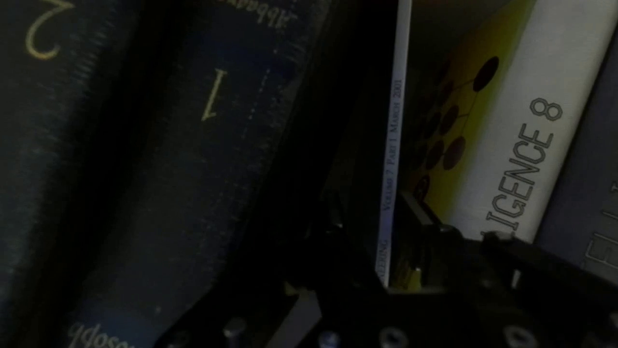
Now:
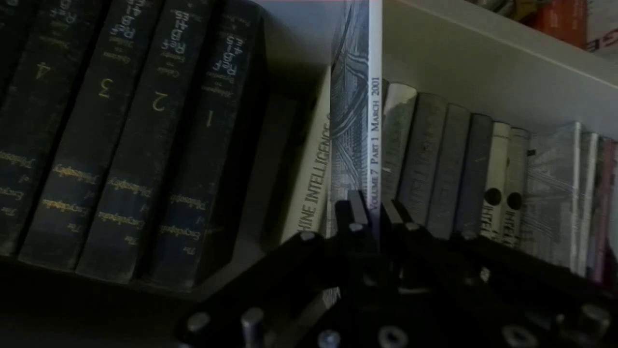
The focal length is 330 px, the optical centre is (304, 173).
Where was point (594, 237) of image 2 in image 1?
out of view
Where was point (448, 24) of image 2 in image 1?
out of view
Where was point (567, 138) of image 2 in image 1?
out of view
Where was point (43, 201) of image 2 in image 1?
out of view
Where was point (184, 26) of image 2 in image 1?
out of view
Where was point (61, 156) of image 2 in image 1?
out of view
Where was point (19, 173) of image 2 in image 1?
out of view
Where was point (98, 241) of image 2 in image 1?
out of view
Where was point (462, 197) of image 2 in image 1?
out of view
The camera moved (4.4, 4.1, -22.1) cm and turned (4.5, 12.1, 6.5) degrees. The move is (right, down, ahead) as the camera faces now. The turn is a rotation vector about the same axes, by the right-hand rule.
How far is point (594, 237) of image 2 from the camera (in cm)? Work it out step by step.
Same point in image 1: out of view, so can't triangulate
Depth ≈ 38.1 cm
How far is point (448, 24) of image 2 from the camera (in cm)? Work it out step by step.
Same point in image 1: out of view, so can't triangulate
Depth ≈ 29.7 cm
